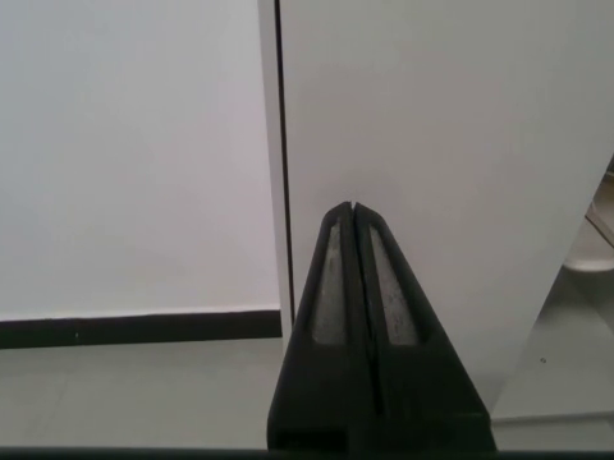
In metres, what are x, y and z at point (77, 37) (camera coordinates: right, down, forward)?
(-0.243, -0.204, 0.453)

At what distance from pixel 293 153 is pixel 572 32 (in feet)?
0.551

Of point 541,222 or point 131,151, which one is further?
point 131,151

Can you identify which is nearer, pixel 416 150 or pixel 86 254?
pixel 416 150

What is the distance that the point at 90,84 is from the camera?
48.1 cm

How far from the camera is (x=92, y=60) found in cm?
46.6

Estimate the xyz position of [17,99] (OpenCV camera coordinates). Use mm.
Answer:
(-329, -149, 488)

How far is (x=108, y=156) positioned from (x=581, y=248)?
0.544m

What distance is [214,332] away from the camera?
0.704 metres

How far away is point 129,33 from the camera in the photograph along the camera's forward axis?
1.480ft

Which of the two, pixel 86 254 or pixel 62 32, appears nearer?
pixel 62 32

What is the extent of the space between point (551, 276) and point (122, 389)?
2.043 feet

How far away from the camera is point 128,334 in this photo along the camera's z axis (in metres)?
0.698

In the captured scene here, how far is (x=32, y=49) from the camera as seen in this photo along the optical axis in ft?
1.502

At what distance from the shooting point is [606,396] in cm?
51.0

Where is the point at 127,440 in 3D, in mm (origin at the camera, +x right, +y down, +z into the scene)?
(-256, 300, 601)

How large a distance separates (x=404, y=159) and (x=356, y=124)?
4.1 centimetres

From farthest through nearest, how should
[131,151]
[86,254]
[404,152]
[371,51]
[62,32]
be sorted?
[86,254] > [131,151] > [62,32] > [404,152] > [371,51]

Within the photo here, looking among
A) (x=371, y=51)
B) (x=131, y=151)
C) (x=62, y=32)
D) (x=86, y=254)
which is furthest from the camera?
(x=86, y=254)

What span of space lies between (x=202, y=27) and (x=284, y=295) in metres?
0.307

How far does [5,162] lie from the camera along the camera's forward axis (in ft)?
1.744

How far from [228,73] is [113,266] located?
1.121 ft

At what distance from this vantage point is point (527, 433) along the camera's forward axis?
58.2cm
